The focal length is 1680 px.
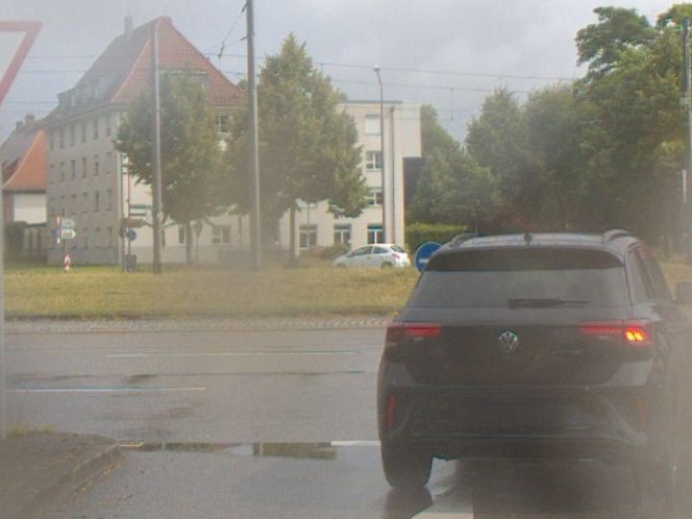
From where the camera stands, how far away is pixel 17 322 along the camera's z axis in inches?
1077

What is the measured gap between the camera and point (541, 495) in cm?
962

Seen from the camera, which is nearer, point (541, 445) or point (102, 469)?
point (541, 445)

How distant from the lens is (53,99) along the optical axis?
11986mm

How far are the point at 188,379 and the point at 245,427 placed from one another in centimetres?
821

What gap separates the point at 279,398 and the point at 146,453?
7.56 ft

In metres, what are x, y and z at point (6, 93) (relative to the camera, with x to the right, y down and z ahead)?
(-2.42, -1.13, 11.88)

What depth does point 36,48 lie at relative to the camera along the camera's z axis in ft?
39.3

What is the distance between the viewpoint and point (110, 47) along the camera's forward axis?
12.0 metres

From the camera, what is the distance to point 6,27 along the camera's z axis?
11.9 meters

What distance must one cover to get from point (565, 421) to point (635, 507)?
580mm

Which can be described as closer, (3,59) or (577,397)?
(577,397)

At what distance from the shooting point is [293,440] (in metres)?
9.88

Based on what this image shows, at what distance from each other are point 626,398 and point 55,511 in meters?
3.31

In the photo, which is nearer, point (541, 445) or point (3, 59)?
point (541, 445)

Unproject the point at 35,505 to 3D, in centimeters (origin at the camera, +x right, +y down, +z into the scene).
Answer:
(-170, 129, 919)

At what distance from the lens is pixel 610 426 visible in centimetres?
955

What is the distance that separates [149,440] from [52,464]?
2368 mm

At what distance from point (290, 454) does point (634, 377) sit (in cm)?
199

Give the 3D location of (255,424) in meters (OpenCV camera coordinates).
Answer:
(-0.53, 0.91, 9.76)

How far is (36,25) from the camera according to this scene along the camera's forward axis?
1198 centimetres
